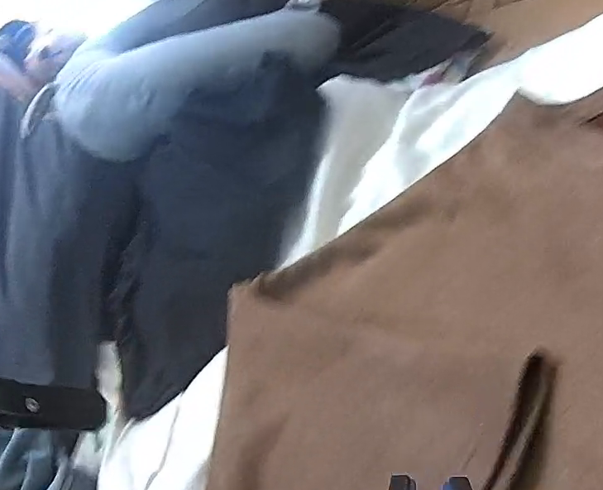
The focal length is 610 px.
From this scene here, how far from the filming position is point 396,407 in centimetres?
22.1

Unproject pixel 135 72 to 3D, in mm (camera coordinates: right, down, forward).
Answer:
(-136, -138, 466)

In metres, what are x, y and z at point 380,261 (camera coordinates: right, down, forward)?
(0.039, 0.008, 0.303)

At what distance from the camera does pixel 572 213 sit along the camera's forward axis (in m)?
0.21

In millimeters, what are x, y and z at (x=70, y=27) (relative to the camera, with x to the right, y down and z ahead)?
(-276, -256, 651)

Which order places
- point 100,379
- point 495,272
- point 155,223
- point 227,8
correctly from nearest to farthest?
1. point 495,272
2. point 155,223
3. point 100,379
4. point 227,8

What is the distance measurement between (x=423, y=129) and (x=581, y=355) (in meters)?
0.22

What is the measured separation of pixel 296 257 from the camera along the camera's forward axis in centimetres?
36.6

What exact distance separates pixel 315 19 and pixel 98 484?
40.9 cm

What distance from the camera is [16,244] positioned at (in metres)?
0.53

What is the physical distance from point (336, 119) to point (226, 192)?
8.5 cm

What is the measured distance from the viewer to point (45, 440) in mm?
416

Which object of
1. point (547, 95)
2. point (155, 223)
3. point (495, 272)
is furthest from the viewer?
point (155, 223)

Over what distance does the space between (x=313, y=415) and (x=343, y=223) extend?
137 millimetres

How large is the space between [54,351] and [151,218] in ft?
0.59

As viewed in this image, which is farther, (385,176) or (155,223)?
(155,223)

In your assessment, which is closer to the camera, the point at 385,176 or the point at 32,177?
the point at 385,176

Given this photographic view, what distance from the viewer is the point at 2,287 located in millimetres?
528

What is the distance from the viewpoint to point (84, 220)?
1.768 ft

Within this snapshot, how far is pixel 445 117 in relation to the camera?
0.36 meters

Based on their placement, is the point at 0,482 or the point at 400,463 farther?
the point at 0,482

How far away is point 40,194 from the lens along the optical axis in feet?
1.79

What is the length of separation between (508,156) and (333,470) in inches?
6.19
